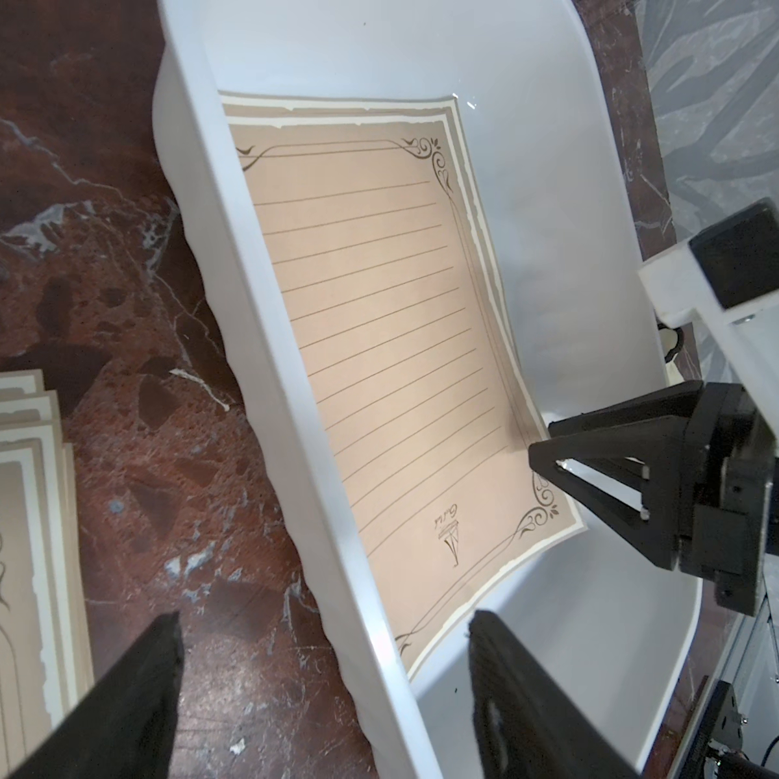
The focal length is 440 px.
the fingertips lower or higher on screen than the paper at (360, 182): lower
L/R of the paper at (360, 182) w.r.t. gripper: right
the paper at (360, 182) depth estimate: 0.223m
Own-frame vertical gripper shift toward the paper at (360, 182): up
